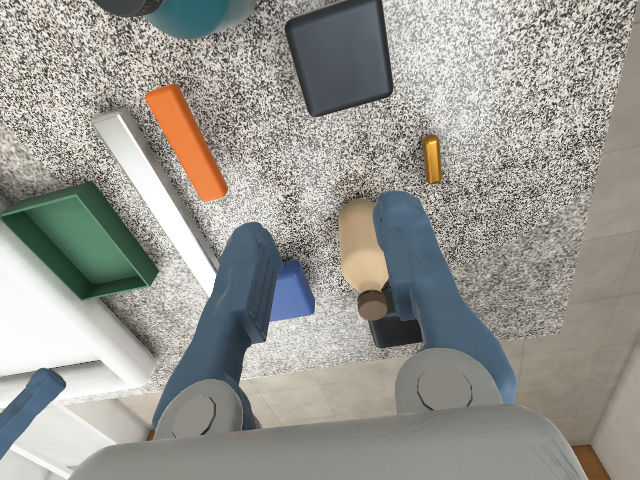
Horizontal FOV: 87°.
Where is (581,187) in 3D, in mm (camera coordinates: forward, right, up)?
(426, 333, 67)

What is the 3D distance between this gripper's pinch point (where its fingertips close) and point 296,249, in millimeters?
372

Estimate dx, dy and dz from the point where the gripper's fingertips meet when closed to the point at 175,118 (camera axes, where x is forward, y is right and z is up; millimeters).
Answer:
(198, -140, 114)

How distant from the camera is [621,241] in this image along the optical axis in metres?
1.581

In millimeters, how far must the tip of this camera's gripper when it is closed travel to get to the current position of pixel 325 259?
381

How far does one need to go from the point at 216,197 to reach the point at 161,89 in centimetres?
11.6

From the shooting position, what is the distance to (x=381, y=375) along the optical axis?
89.68 inches

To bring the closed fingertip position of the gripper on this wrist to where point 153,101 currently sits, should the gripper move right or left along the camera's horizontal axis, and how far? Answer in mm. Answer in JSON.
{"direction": "left", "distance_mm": 157}

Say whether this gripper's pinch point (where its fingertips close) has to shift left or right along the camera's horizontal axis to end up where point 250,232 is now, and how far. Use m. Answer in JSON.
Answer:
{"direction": "left", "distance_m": 0.026}

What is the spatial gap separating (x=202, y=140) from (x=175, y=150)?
0.094 ft

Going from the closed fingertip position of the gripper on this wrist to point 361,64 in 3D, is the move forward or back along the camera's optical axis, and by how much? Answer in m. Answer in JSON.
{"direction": "forward", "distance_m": 0.156}

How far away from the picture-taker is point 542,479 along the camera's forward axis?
0.118 ft

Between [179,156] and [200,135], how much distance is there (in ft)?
0.100

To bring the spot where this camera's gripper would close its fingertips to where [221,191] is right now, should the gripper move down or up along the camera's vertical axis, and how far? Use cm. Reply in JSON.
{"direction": "up", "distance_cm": 5.1}

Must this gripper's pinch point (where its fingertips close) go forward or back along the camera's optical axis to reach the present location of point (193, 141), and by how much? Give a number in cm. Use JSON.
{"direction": "forward", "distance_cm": 21.1}

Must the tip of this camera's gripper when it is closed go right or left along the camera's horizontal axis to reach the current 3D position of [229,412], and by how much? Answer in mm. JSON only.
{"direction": "left", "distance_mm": 20}

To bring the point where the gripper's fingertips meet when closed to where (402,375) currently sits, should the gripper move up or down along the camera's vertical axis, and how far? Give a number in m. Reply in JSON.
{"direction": "down", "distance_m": 0.028}

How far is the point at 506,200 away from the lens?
439 mm

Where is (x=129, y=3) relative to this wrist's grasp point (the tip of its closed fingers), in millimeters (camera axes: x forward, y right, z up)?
(31, -89, 106)

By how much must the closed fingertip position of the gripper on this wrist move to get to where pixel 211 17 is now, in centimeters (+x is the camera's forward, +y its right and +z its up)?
(9.1, -7.1, 14.0)
